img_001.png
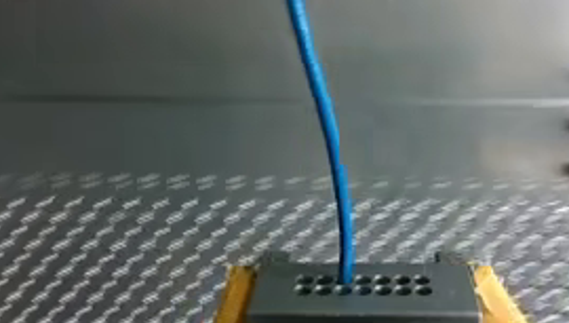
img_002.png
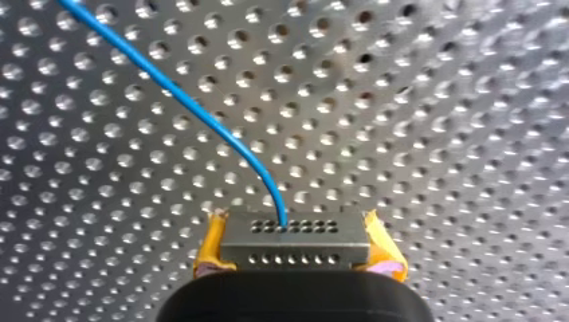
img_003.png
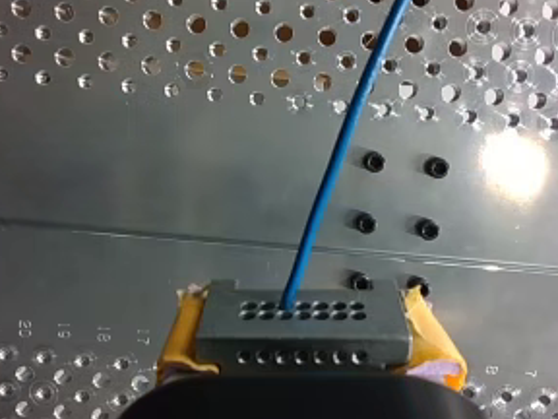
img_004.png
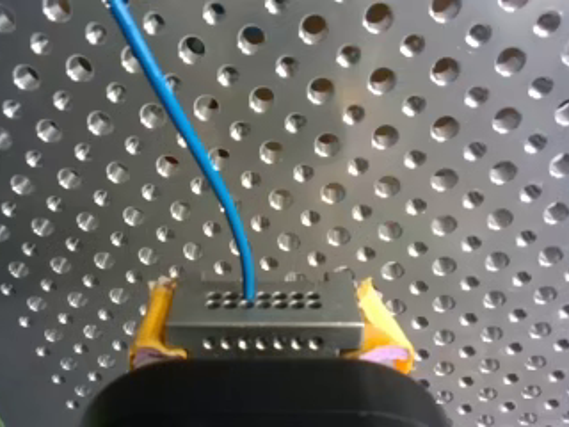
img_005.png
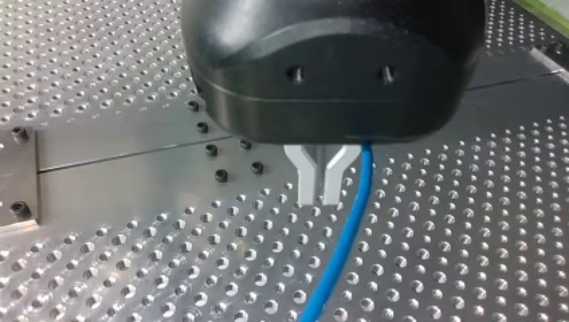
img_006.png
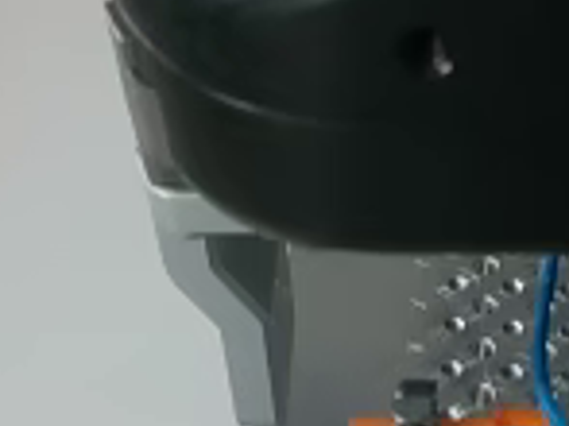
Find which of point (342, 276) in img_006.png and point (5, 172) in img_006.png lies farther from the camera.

Point (5, 172) in img_006.png.

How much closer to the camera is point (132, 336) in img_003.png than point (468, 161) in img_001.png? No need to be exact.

11cm.

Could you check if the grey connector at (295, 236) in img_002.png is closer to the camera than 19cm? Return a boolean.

True

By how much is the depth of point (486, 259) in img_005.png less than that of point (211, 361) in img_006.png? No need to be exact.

12cm.

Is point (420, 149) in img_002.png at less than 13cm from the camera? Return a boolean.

False

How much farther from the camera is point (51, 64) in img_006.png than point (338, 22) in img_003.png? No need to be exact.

31cm.

